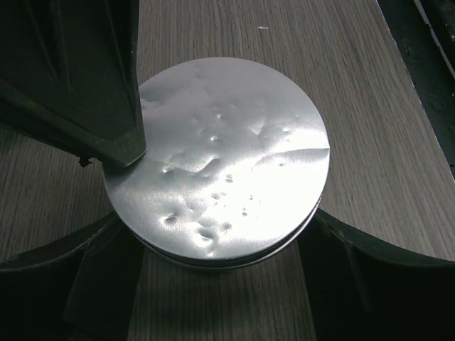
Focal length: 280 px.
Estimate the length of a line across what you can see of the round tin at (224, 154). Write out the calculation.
Actual size ≈ 8.1 cm
Edges: (177, 262), (264, 65)
Size in pixels = √((264 − 177)² + (262 − 65)²) = 215 px
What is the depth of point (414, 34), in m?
0.229
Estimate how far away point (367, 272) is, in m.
0.069
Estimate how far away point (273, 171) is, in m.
0.094
